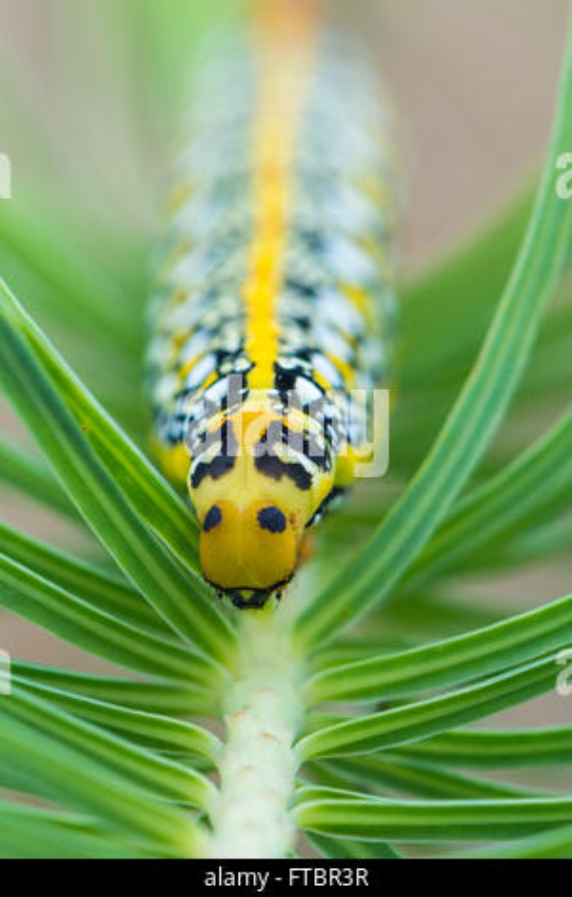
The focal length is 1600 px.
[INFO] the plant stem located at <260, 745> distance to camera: 0.080 meters
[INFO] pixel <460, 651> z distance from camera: 0.080 meters
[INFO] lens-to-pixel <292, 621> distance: 0.090 meters
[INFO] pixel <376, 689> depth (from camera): 0.083 meters
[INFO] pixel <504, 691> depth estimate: 0.079 meters
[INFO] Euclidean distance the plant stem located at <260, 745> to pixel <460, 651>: 0.011 meters
